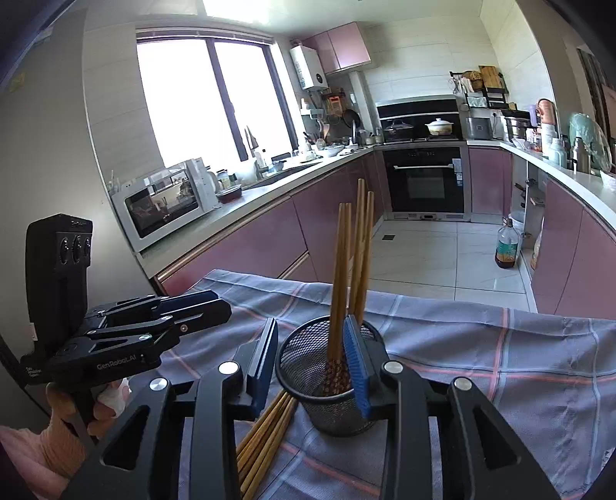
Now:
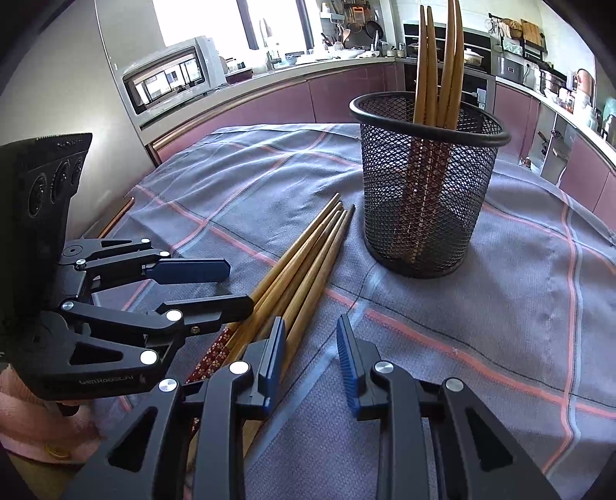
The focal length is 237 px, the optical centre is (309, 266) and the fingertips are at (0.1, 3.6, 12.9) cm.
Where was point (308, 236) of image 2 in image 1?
[272, 407]
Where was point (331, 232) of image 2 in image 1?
[287, 406]
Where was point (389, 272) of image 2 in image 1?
[319, 433]
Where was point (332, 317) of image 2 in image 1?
[284, 460]
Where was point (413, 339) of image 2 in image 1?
[329, 474]
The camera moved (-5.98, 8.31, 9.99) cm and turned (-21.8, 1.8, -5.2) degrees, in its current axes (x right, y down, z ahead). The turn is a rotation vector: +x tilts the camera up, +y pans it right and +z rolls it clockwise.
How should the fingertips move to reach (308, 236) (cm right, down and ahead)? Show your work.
Match in image 1: (272, 407)
Lens distortion: too large to triangulate
Depth by eye ≈ 17.8 cm
Right of the camera = (x - centre x) × depth / focal length = (308 - 309) × 17.8 / 237 = -0.1 cm
Down from the camera = (y - centre y) × depth / focal length = (236 - 266) × 17.8 / 237 = -2.3 cm
From the fingertips = (right, down, depth) - fingertips = (-0.1, -2.3, 17.8) - (0.1, 3.6, 12.9) = (-0.2, -5.9, 4.9) cm
Is that point where the fingertips would close? no
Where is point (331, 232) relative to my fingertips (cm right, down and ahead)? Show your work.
Match in image 1: (287, 406)
Lens distortion: too large to triangulate
Depth by eye ≈ 17.5 cm
Right of the camera = (x - centre x) × depth / focal length = (331 - 309) × 17.5 / 237 = 1.6 cm
Down from the camera = (y - centre y) × depth / focal length = (232 - 266) × 17.5 / 237 = -2.5 cm
From the fingertips = (right, down, depth) - fingertips = (1.6, -2.5, 17.5) - (0.1, 3.6, 12.9) = (1.5, -6.1, 4.6) cm
Is that point where the fingertips would close? no
